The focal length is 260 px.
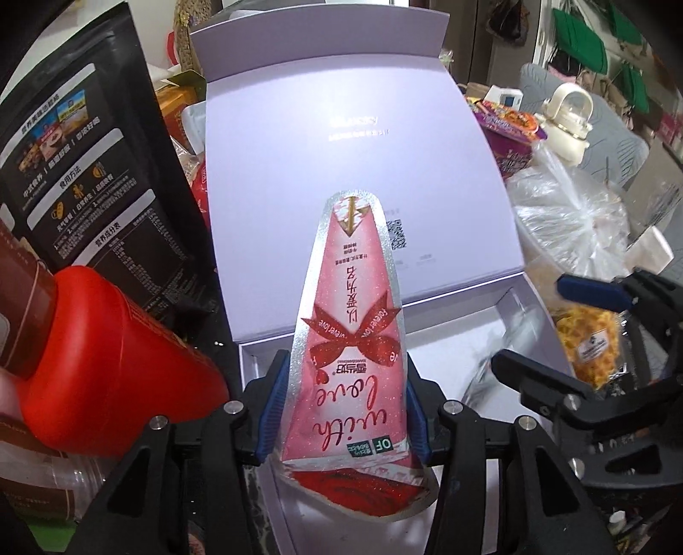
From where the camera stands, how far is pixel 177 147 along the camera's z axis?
23.4 centimetres

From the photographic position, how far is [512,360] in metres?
0.093

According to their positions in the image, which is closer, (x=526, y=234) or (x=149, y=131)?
(x=149, y=131)

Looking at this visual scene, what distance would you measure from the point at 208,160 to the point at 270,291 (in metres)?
0.105

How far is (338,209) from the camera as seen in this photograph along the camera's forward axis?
114mm

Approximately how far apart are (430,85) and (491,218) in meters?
0.129

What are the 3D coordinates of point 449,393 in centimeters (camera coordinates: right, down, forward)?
(8.5, 8.1, 17.9)

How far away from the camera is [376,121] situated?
0.529 ft

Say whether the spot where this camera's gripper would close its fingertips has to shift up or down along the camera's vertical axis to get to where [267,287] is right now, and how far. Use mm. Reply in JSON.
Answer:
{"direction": "up", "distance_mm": 36}

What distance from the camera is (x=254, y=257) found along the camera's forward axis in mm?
154

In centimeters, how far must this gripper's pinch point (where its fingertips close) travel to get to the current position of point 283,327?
4.4

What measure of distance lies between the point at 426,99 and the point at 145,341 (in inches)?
10.07

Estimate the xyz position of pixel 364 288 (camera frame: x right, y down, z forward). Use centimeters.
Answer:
(0.9, 0.0, 9.8)

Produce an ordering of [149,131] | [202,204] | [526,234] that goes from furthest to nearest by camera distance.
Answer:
[202,204] > [526,234] > [149,131]

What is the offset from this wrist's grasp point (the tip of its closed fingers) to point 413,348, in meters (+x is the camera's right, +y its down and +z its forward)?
(0.059, 0.012, 0.070)

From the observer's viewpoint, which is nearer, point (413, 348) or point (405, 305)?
point (405, 305)

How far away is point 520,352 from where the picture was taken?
18.6 centimetres

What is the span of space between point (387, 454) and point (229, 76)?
27.5cm

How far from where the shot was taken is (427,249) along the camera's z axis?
16.2 centimetres

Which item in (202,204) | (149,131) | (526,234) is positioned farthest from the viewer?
(202,204)

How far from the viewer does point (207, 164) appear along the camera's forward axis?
0.152 m

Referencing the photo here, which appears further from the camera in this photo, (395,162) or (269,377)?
(395,162)

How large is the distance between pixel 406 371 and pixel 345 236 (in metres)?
0.059

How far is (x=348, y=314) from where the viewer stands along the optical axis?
0.096 meters

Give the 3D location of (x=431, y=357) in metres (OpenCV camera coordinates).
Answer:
(0.073, 0.055, 0.195)

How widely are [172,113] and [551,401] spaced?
0.425m

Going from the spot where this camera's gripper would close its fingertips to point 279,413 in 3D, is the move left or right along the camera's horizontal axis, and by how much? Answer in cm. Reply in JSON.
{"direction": "left", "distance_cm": 2.1}
